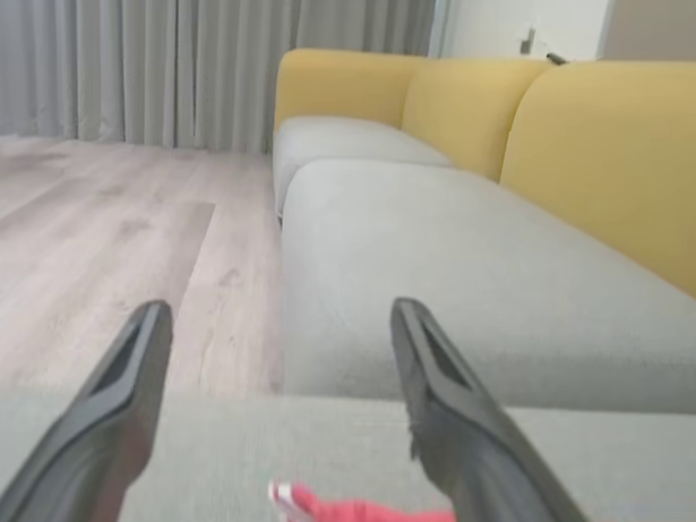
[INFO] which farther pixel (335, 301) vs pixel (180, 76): pixel (180, 76)
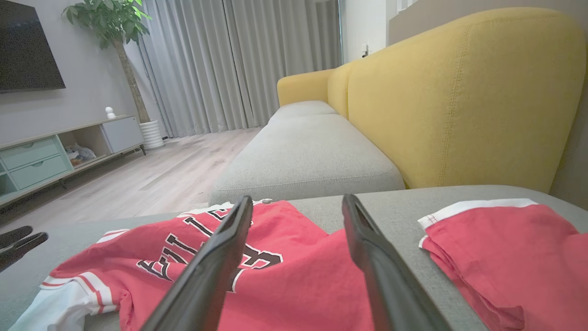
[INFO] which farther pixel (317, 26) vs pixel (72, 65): pixel (317, 26)
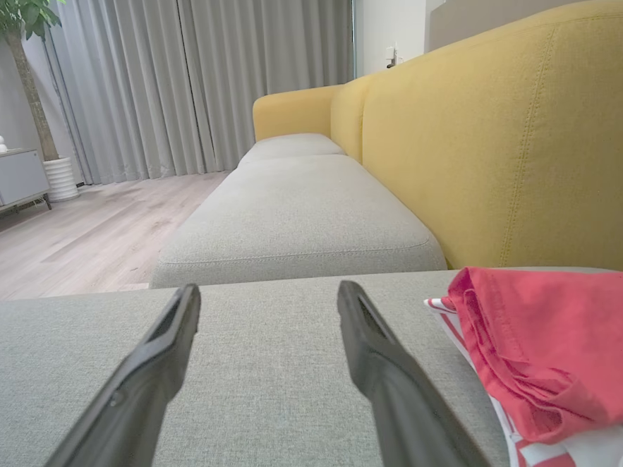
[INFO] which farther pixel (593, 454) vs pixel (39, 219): pixel (39, 219)
